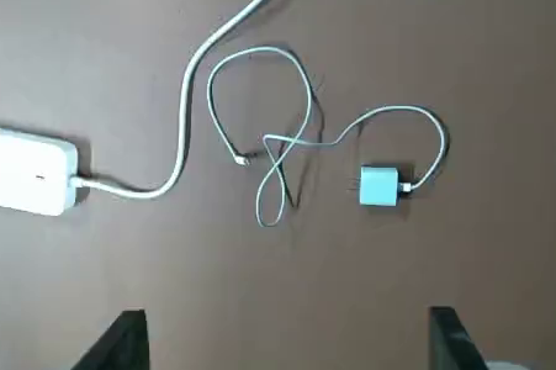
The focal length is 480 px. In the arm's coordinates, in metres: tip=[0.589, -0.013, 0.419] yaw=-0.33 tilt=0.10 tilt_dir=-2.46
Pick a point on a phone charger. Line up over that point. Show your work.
Phone charger: at (379, 188)
Going straight down, the gripper lands at: (331, 120)
Offset right in the image ≈ 0.054 m
Offset up in the image ≈ -0.075 m
Image right, in the arm's axes = (cos(yaw), sin(yaw)) = (cos(-0.33), sin(-0.33)) = (0.946, -0.324)
Image up, in the arm's axes = (-sin(yaw), cos(yaw)) = (0.324, 0.946)
Move = offset right * image right + offset up * image up = 0.054 * (0.946, -0.324) + (-0.075) * (0.324, 0.946) = (0.027, -0.088) m
New position = tip + move = (0.589, -0.013) + (0.027, -0.088) = (0.616, -0.101) m
Length of the move = sqrt(0.027^2 + (-0.088)^2) = 0.092 m
Lined up already (within 0.02 m)? 0.092 >= 0.02, so no
